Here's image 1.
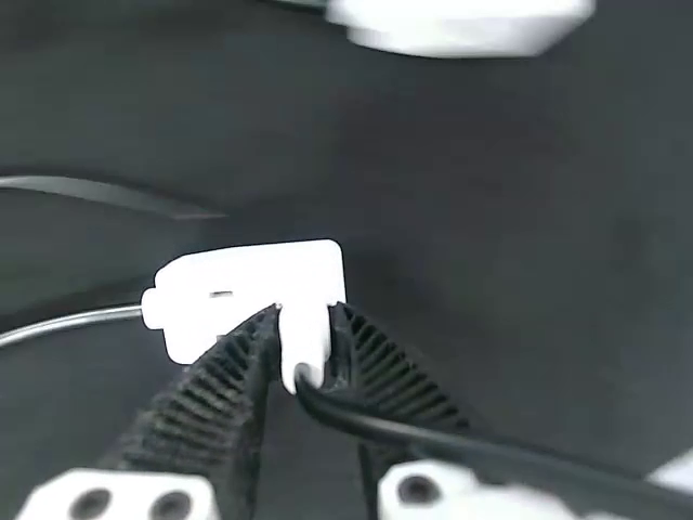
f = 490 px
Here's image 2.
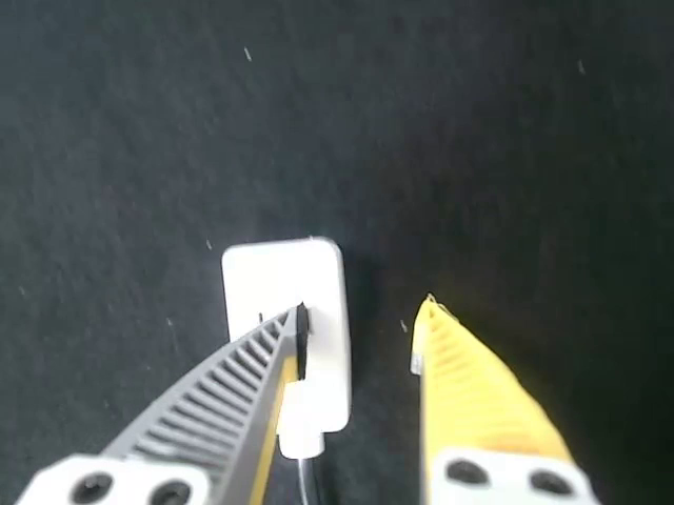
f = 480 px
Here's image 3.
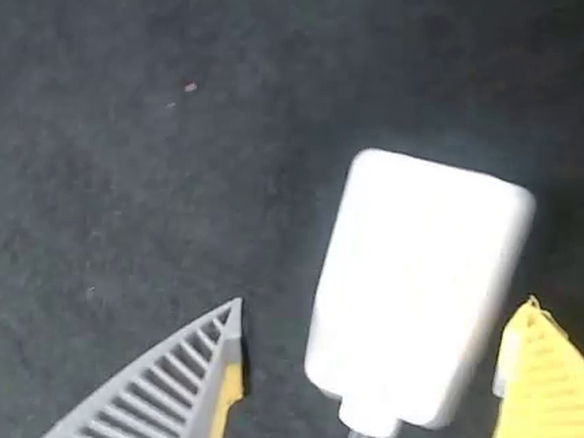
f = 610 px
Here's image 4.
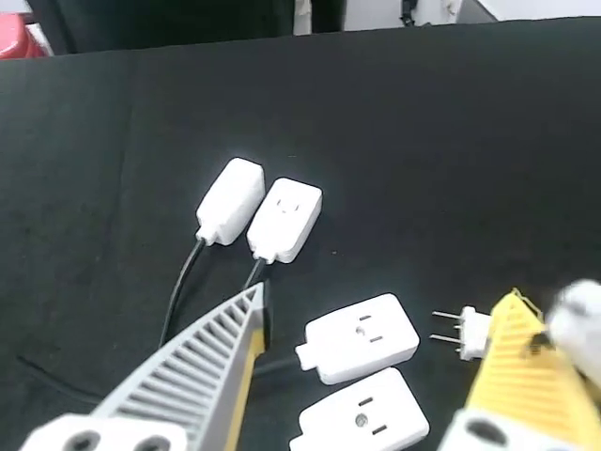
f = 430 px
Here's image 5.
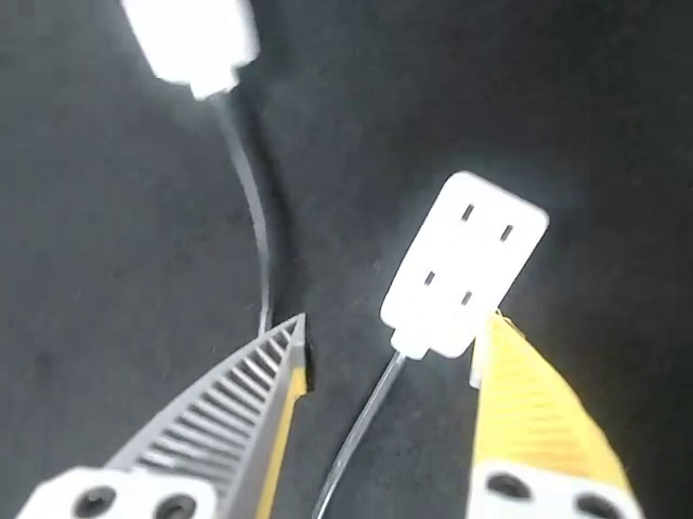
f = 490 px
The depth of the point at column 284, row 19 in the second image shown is 13.1 centimeters.
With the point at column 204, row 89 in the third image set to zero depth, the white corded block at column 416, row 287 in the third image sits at -3.6 centimeters.
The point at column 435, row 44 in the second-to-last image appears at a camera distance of 43.4 centimeters.
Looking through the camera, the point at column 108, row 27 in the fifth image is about 17.2 centimeters away.
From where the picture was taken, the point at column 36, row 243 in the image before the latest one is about 27.9 centimeters away.
